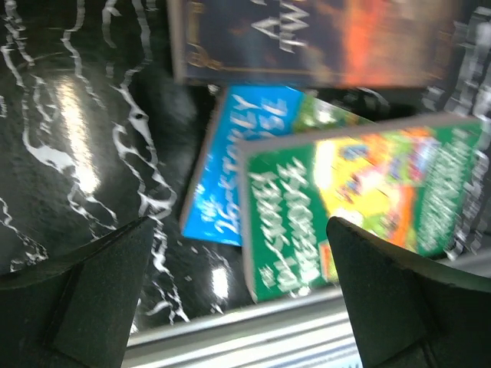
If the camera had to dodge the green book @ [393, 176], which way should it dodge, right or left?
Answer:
left
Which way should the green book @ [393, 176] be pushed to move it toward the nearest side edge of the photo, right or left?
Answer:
right
